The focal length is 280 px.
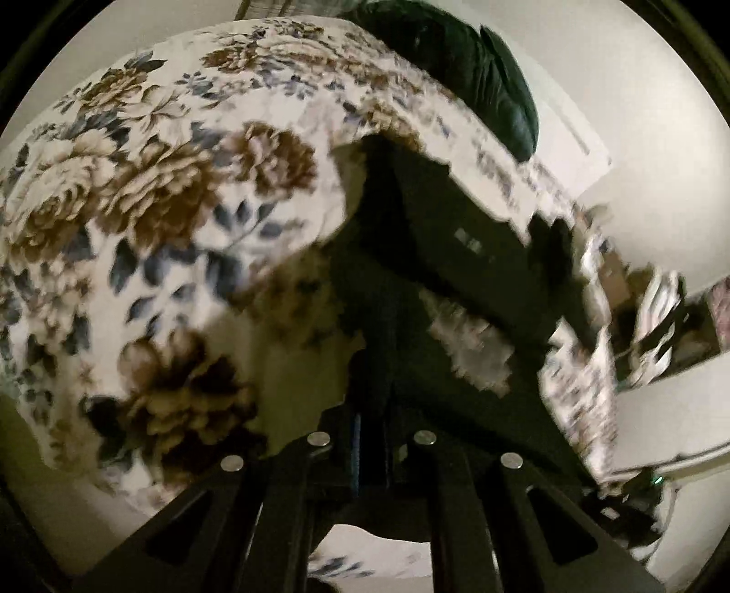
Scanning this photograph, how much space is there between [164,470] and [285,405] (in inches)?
5.28

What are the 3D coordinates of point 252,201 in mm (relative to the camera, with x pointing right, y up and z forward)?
(-119, 111, 261)

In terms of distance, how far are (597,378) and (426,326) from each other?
2.351 feet

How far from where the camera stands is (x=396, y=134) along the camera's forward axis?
0.448m

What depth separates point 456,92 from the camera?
775 millimetres

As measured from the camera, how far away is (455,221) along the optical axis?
41.5 cm

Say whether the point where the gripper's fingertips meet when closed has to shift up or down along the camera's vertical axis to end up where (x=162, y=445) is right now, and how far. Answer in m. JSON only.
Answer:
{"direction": "down", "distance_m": 0.084}

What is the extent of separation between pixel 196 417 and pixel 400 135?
0.541 m

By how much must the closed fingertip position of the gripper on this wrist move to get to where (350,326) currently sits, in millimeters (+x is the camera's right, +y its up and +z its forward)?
(-15, 15, 141)

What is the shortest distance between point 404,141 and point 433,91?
46.6 cm

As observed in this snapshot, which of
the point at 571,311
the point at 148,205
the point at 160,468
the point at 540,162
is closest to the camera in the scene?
the point at 160,468

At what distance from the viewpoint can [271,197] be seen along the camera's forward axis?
0.274 meters

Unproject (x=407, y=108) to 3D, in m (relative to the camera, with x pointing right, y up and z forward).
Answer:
(0.096, 0.461, 0.522)

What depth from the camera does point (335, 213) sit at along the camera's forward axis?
0.310 metres

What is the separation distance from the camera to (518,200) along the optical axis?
669mm

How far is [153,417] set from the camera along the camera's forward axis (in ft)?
0.559

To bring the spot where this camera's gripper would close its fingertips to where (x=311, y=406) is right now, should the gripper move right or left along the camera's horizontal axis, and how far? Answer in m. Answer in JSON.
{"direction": "left", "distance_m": 0.048}

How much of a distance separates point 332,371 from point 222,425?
11.3 cm

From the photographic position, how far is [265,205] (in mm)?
268

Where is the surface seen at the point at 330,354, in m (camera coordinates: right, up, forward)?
(-0.033, -0.045, 0.254)

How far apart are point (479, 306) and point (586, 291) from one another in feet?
1.207

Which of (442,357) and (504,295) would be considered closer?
(442,357)

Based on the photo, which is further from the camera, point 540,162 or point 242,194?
point 540,162

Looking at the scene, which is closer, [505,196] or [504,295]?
[504,295]

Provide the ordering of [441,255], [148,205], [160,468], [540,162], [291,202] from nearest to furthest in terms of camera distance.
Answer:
[160,468], [148,205], [291,202], [441,255], [540,162]

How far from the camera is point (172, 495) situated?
157mm

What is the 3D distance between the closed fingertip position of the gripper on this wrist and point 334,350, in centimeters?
13.0
